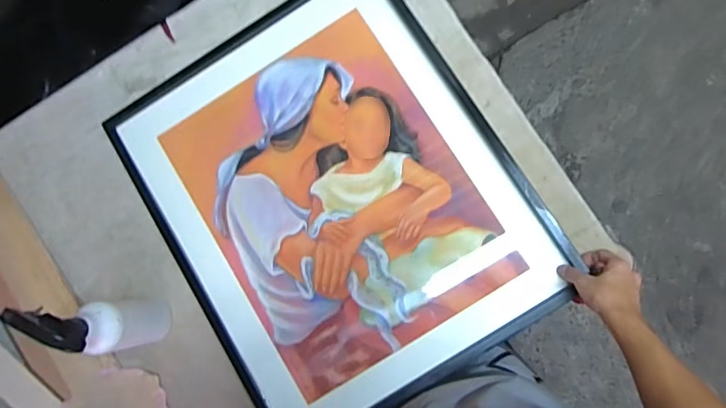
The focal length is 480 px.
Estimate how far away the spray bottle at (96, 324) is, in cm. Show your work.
Edges: (5, 325), (171, 314)
Physical size ~ 21.9 cm
Apparent size = sqrt((171 - 5)**2 + (325 - 314)**2) = 166 px
Depth = focal length * physical size / apparent size = 480 * 21.9 / 166 = 63.3 cm
